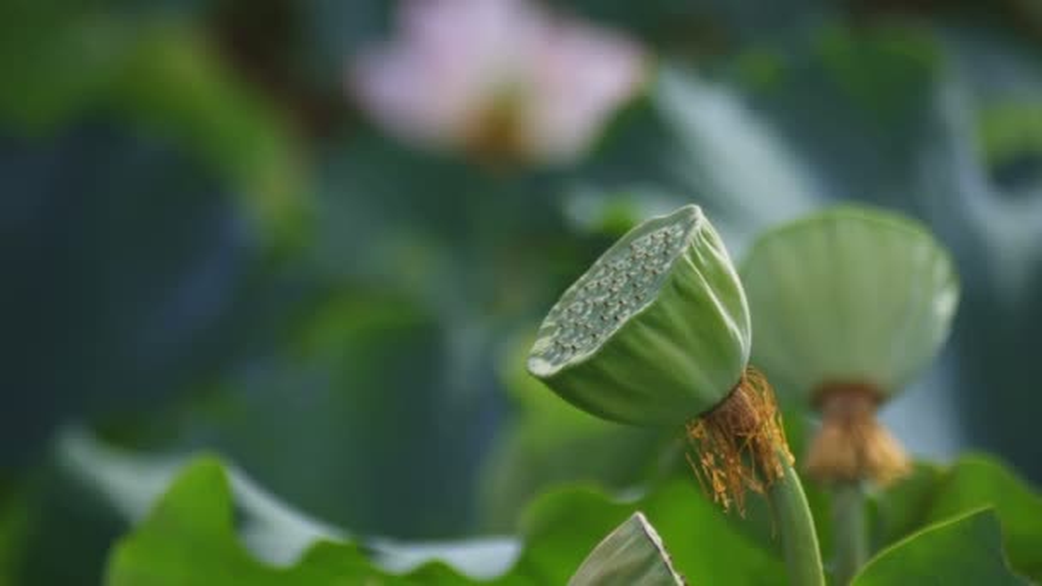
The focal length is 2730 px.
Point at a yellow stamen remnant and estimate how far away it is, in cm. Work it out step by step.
Pixel: (739, 442)
Endpoints: (724, 509), (758, 372)
Size in pixels = sqrt((758 - 724)**2 + (509 - 372)**2) = 141 px
Physical size ~ 3.3 cm
Distance from the camera = focal length * physical size / size in pixels = 2730 * 3.3 / 141 = 63.9 cm
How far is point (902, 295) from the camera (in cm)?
71.0
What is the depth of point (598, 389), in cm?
61.4
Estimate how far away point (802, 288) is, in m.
0.708
